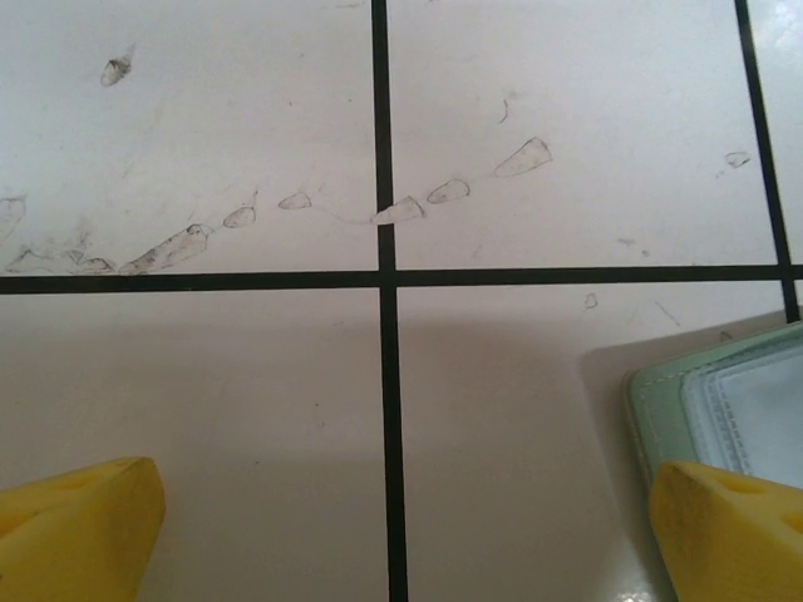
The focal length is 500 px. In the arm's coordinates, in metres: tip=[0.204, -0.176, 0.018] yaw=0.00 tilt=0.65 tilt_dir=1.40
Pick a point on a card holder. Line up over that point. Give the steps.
Card holder: pixel (728, 401)
Going straight down, the gripper lands at: (398, 473)
Offset right in the picture ≈ 0.076 m
Offset up in the picture ≈ 0.015 m
Picture right, in the arm's axes = (cos(yaw), sin(yaw)) = (cos(0.00), sin(0.00)) = (1.000, 0.000)
Picture up, in the arm's axes = (-sin(yaw), cos(yaw)) = (0.000, 1.000)
Move = offset right · picture right + offset up · picture up = 0.076 · (1.000, 0.000) + 0.015 · (0.000, 1.000) = (0.076, 0.015) m
New position = tip + move = (0.204, -0.176) + (0.076, 0.015) = (0.280, -0.161) m
Distance to move = √(0.076² + 0.015²) = 0.077 m
Lined up already (within 0.02 m)? 0.077 ≥ 0.02, so no
